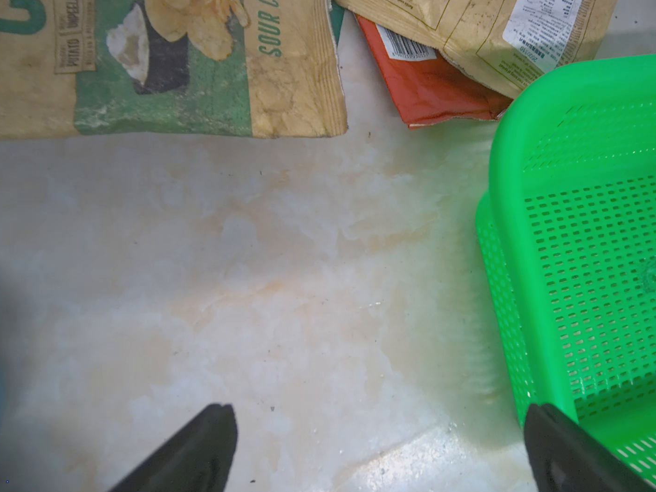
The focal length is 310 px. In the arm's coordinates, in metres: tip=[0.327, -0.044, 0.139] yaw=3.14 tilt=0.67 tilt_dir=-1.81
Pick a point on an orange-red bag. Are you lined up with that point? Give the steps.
Orange-red bag: at (435, 89)
Going straight down, the gripper lands at: (336, 345)
Error right in the image ≈ 0.072 m
Error up in the image ≈ 0.176 m
Image right, in the arm's axes = (cos(yaw), sin(yaw)) = (cos(3.14), sin(3.14)) = (-1.000, 0.002)
Image up, in the arm's axes = (-sin(yaw), cos(yaw)) = (-0.002, -1.000)
Move = error right × image right + error up × image up = 0.072 × (-1.000, 0.002) + 0.176 × (-0.002, -1.000) = (-0.072, -0.176) m
New position = tip + move = (0.327, -0.044) + (-0.072, -0.176) = (0.255, -0.220) m
Length of the move = √((-0.072)² + (-0.176)²) = 0.190 m
Lined up (within 0.02 m)? 0.190 ≥ 0.02, so no
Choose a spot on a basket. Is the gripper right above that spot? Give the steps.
Basket: at (638, 255)
Going straight down, the gripper lands at: (336, 345)
Error right in the image ≈ 0.259 m
Error up in the image ≈ 0.062 m
Image right, in the arm's axes = (cos(yaw), sin(yaw)) = (cos(3.14), sin(3.14)) = (-1.000, 0.002)
Image up, in the arm's axes = (-sin(yaw), cos(yaw)) = (-0.002, -1.000)
Move = error right × image right + error up × image up = 0.259 × (-1.000, 0.002) + 0.062 × (-0.002, -1.000) = (-0.259, -0.061) m
New position = tip + move = (0.327, -0.044) + (-0.259, -0.061) = (0.068, -0.105) m
Length of the move = √((-0.259)² + (-0.061)²) = 0.266 m
Lined up (within 0.02 m)? 0.266 ≥ 0.02, so no
